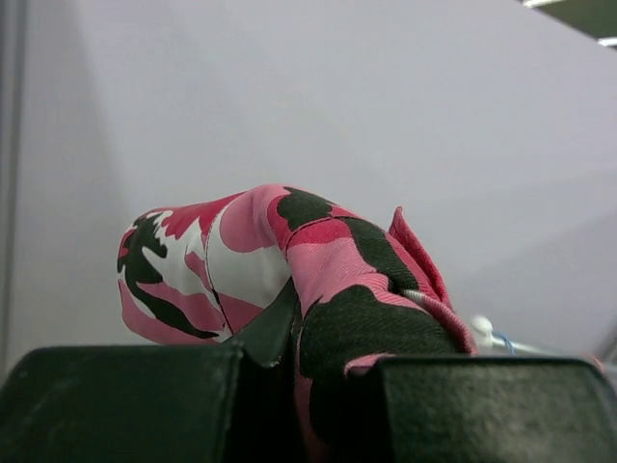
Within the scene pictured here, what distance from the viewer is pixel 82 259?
62.4 cm

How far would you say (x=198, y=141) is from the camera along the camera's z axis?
59.4cm

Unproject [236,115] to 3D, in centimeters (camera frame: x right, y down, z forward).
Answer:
(-12.1, -18.3, 59.0)

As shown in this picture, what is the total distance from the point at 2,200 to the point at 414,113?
2.148 ft

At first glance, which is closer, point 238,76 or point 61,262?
point 238,76

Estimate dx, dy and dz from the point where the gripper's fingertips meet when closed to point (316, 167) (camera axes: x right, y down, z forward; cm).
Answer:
(0.4, -12.7, 48.2)

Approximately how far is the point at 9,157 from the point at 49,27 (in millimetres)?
198

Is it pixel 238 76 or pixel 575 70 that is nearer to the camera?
pixel 238 76

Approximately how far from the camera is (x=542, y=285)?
0.764 metres

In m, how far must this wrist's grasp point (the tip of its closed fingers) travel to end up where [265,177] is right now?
0.493

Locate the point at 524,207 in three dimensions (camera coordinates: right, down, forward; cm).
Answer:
(39.6, -4.5, 70.1)

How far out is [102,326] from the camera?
67.2 centimetres

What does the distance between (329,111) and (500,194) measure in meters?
0.349

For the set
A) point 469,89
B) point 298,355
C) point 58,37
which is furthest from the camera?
point 469,89

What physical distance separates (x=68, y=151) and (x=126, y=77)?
0.147 metres

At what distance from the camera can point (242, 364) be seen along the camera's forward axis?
3.6 cm

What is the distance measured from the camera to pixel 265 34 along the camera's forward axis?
22.06 inches

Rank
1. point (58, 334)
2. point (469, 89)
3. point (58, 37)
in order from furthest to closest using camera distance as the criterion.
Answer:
1. point (58, 334)
2. point (469, 89)
3. point (58, 37)

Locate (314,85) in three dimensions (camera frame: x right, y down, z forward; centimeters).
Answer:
(0.2, -23.1, 59.2)

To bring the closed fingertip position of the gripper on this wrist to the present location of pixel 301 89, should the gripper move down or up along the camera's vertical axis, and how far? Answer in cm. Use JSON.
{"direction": "up", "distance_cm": 24.4}

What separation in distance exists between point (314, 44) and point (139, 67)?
0.264m

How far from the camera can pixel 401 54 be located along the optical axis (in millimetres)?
592

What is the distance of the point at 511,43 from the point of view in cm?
60.1

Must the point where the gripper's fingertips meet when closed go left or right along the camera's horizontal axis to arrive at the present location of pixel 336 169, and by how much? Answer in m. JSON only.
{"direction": "right", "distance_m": 0.039}

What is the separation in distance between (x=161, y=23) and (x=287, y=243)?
0.563 metres

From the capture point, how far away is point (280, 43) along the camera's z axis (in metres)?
0.567
